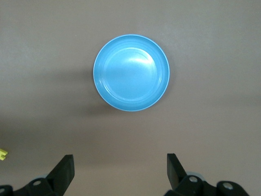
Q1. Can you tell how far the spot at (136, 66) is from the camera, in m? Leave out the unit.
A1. 0.420

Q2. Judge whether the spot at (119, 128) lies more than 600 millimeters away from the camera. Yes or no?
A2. No

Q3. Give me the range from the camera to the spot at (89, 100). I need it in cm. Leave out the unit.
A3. 45.4

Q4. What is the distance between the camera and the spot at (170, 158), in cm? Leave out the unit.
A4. 13.8

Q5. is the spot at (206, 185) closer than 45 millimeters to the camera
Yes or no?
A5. No

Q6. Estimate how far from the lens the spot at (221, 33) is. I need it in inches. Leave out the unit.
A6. 15.6

